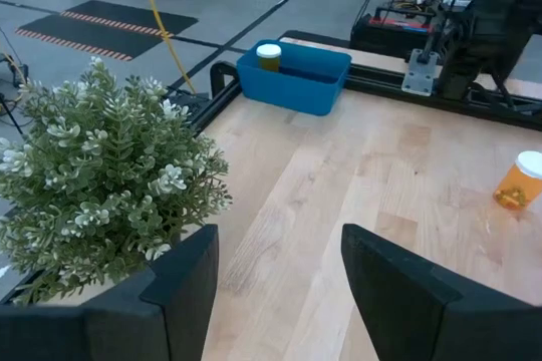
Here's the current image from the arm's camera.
Q1. Must the jaws be moved left so they line up with the plant near (107,179)? Reply YES or NO.
A1. YES

Q2. The white cap near (538,165) left of the gripper? Reply YES or NO.
A2. NO

